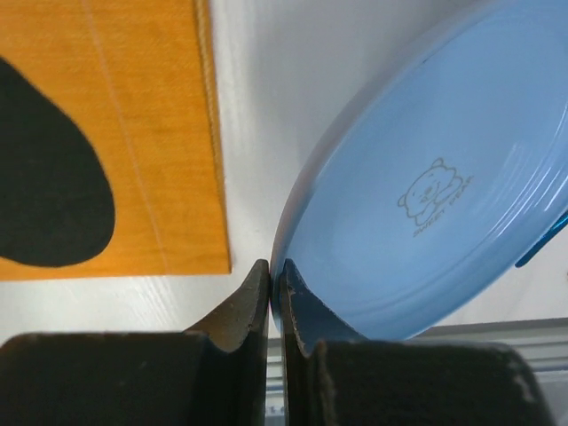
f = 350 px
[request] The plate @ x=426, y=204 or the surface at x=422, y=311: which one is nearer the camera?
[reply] The plate @ x=426, y=204
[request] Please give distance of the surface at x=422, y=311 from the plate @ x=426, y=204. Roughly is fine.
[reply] About 3 inches
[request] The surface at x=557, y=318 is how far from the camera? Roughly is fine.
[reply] About 13 inches
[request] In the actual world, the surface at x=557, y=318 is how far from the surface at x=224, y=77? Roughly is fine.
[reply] About 14 inches
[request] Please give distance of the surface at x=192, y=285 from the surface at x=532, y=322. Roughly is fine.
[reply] About 12 inches
